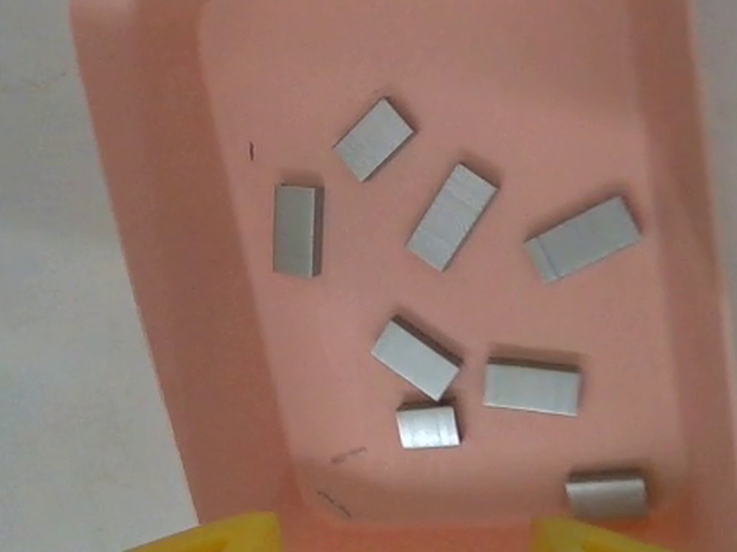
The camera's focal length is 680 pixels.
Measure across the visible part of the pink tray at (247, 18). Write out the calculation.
True size ≈ 13.0 cm
Edge pixels: (135, 291), (711, 222)
Size in the image = √((711 − 135)² + (291 − 222)²) = 580 px
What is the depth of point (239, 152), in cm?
19.7
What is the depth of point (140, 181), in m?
0.170
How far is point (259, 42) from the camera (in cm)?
18.7
